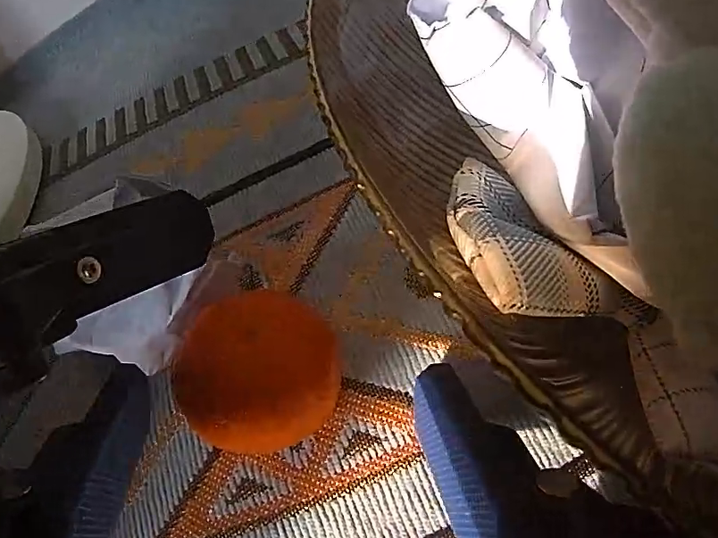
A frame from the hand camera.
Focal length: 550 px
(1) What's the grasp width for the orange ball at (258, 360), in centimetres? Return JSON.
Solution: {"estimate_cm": 3.8}
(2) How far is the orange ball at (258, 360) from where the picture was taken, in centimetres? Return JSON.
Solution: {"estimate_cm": 11.6}
